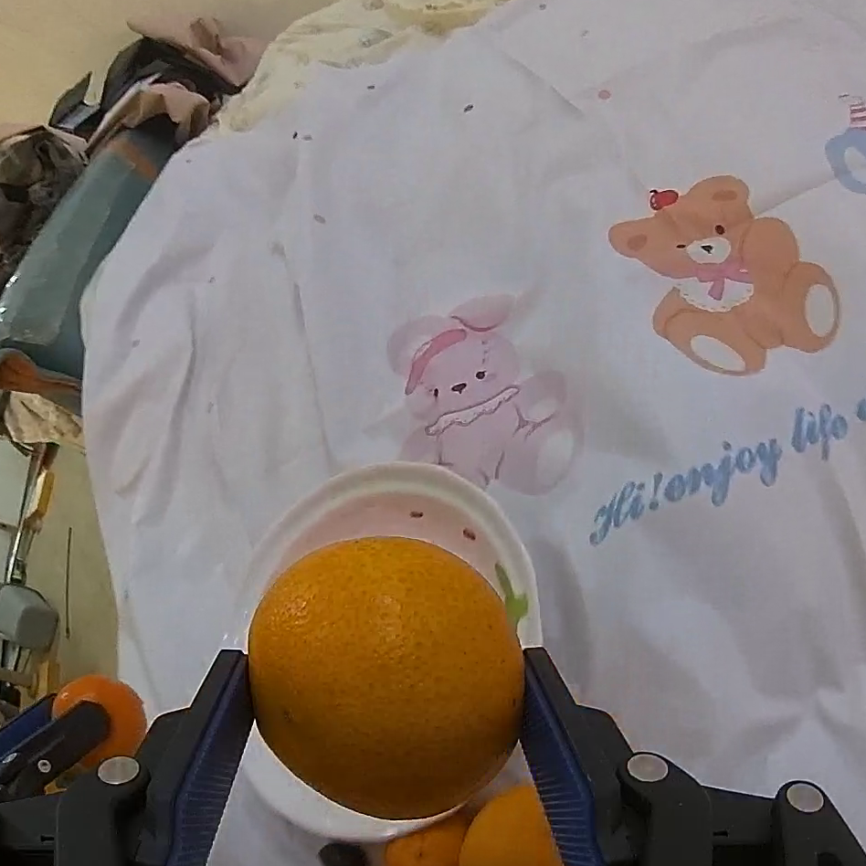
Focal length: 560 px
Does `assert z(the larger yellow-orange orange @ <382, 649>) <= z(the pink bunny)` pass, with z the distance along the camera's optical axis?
yes

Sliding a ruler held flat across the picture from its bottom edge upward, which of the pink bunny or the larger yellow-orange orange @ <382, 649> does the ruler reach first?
the larger yellow-orange orange

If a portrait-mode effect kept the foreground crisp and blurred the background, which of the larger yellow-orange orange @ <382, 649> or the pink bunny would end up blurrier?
the pink bunny

